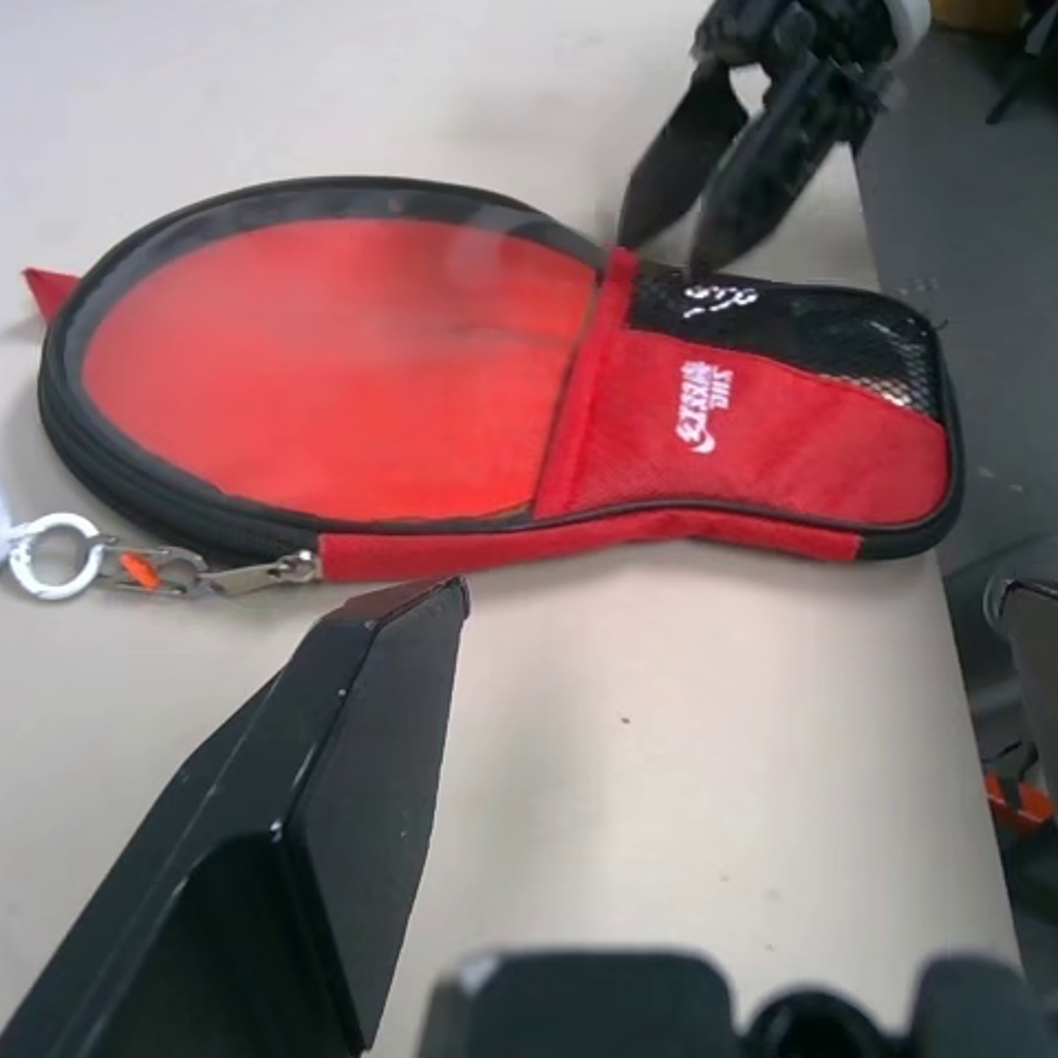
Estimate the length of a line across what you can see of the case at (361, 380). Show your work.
Actual span ≈ 26.8 cm
Opposite edges: (38, 380), (948, 380)
Span in pixels = 948 - 38 = 910 px
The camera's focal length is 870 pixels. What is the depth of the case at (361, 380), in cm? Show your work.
Distance = focal length · actual span / span in pixels = 870 · 26.8 / 910 = 25.6 cm
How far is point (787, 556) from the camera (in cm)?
25.4
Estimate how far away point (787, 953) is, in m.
0.184
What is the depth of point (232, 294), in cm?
27.5
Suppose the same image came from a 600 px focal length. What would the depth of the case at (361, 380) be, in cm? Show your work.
Distance = focal length · actual span / span in pixels = 600 · 26.8 / 910 = 17.7 cm
